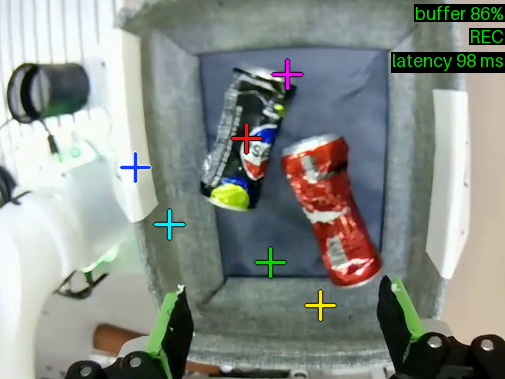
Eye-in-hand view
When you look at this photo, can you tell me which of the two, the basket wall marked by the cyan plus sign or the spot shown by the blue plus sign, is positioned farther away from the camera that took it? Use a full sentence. In terms of distance to the camera, between the basket wall marked by the cyan plus sign and the spot shown by the blue plus sign the larger belongs to the basket wall marked by the cyan plus sign.
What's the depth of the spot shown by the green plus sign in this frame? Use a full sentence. The camera sees the spot shown by the green plus sign at a depth of 34.0 centimetres.
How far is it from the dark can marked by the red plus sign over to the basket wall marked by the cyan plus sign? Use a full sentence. distance from the dark can marked by the red plus sign to the basket wall marked by the cyan plus sign is roughly 9.8 centimetres
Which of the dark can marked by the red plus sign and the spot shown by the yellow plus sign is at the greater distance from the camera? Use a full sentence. Of the dark can marked by the red plus sign and the spot shown by the yellow plus sign, the one farther from the camera is the spot shown by the yellow plus sign.
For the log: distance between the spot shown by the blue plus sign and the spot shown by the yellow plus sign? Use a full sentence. The actual distance between the spot shown by the blue plus sign and the spot shown by the yellow plus sign is close to 21.3 centimetres.
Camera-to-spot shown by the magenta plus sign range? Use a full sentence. The estimated depth of the spot shown by the magenta plus sign from the camera is 28.2 centimetres.
